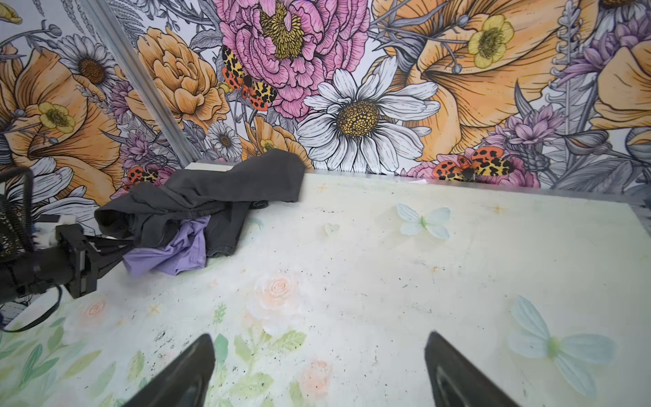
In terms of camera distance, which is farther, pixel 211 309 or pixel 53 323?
pixel 53 323

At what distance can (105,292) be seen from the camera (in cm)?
48.3

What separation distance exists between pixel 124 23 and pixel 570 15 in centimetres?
91.5

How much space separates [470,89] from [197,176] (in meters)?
0.559

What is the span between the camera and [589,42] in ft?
1.088

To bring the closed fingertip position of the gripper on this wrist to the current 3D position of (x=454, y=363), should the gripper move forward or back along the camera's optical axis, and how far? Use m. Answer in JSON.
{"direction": "back", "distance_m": 0.021}

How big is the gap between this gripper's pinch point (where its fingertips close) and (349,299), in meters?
0.303

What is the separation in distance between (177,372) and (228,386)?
0.327 meters

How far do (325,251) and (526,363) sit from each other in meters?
0.320

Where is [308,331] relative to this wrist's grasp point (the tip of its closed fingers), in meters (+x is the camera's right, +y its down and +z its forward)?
(-0.016, 0.121, 0.265)

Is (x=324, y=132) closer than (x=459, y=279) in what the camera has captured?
No

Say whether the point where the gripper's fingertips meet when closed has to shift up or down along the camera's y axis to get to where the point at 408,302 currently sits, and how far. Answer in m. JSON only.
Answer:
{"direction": "down", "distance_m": 0.079}

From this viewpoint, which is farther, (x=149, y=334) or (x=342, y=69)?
(x=342, y=69)

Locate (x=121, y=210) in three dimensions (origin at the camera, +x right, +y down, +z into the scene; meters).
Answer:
(-0.382, -0.010, 0.440)

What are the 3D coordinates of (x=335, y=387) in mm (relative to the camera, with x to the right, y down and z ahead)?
(22, 216, 305)

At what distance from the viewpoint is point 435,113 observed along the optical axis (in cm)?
46.5

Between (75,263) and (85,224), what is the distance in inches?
14.23

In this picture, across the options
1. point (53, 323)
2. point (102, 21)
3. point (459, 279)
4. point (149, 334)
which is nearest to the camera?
point (459, 279)

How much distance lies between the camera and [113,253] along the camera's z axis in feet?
1.309

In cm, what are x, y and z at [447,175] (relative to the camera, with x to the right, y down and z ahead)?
(31.0, -9.0, 54.6)

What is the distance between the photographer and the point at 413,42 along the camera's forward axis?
0.402 meters

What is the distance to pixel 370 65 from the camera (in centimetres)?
45.0

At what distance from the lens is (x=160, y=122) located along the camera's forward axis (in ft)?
2.442

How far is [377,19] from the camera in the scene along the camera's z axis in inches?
15.74

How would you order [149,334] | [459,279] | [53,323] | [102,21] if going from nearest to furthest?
[459,279]
[149,334]
[53,323]
[102,21]

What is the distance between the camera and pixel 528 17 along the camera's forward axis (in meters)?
0.336

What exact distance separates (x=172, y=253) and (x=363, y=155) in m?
0.491
